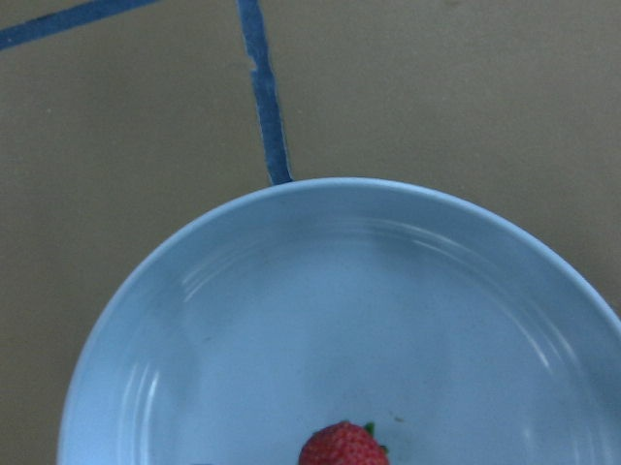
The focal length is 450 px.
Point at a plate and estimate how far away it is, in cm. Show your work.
Pixel: (317, 302)
Opposite edges: (339, 178), (339, 419)
Span in the image = 419 - 178 = 241 px
True span ≈ 8.8 cm
Depth = focal length × true span / span in the image = 450 × 8.8 / 241 = 16.4 cm
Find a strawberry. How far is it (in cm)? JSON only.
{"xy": [343, 443], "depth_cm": 15.5}
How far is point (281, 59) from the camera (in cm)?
18.4
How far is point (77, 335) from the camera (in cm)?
18.9
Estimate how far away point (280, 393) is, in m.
0.169
